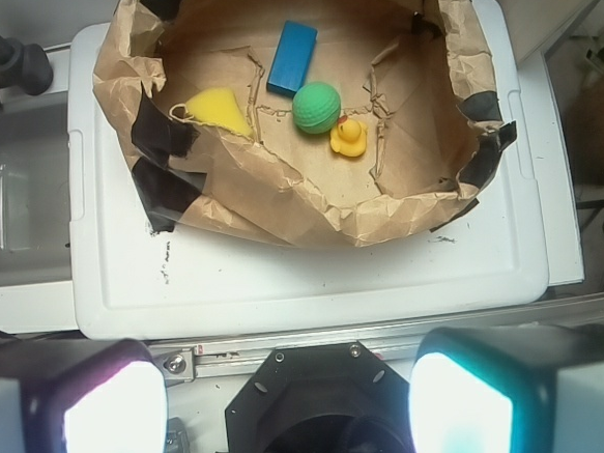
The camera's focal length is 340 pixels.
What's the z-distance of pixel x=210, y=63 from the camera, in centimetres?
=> approximately 30.9 centimetres
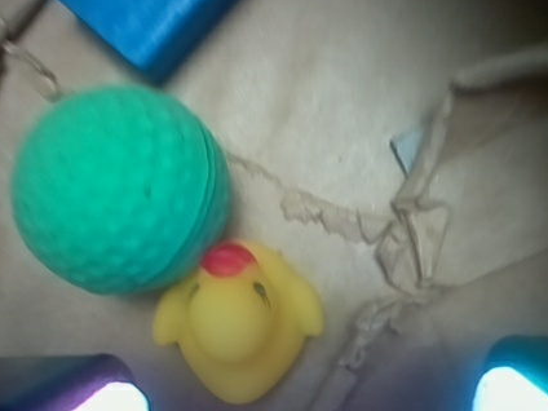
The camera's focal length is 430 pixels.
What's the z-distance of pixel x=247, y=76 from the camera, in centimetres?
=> approximately 10.6 centimetres
